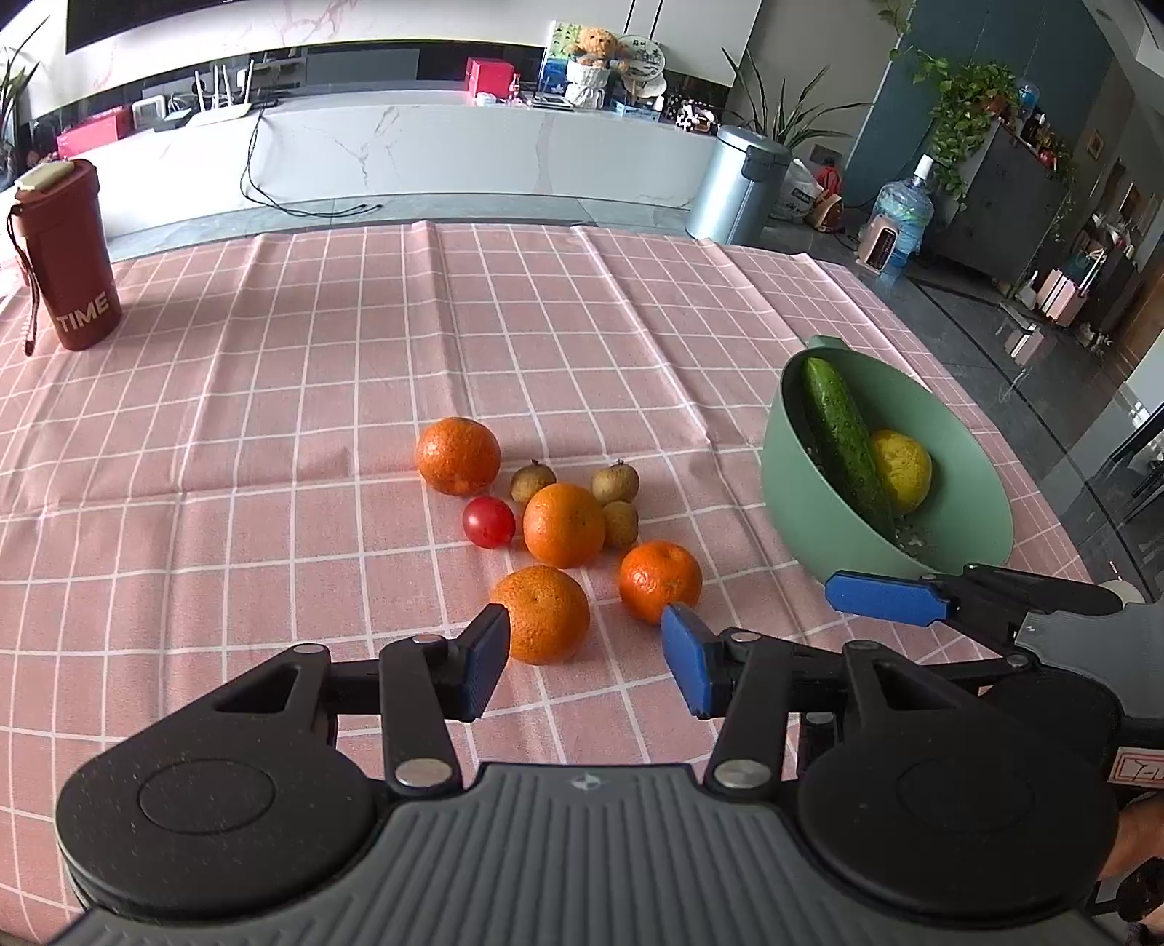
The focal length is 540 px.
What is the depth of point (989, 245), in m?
2.239
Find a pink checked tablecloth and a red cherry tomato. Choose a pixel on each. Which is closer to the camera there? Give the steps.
Pink checked tablecloth: pixel (292, 437), depth ~ 30.5 cm
Red cherry tomato: pixel (488, 521), depth ~ 27.7 cm
Compare the depths: 27.7 < 30.5
Answer: red cherry tomato
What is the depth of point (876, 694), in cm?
7.4
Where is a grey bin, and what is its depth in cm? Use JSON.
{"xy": [739, 186], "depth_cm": 143.3}
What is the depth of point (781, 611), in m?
0.303
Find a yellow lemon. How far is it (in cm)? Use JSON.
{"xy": [903, 470], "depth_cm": 33.3}
